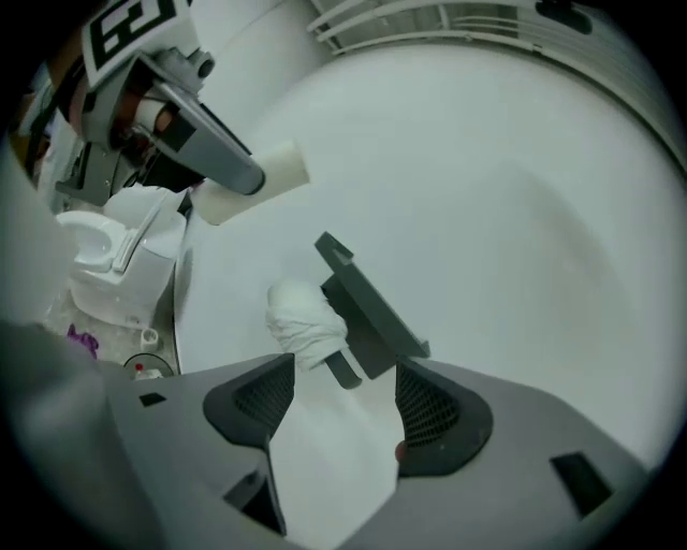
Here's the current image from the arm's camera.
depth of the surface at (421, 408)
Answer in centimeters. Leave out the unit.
6.7

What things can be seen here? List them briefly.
Gripper jaws, grey bracket-like object, white wrapped bundle, second gripper, pale cylinder, black-and-white marker, toilet, white rails, purple item

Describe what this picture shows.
A wide-angle view over a gripper's dark jaws shows a grey bracket-like object and a white wrapped bundle on a white surface, with another robotic gripper holding a pale cylinder and a toilet in the background.

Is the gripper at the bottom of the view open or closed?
It is open, with a gap between its two jaws.

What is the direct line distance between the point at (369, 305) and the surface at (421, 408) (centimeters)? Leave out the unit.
9.3

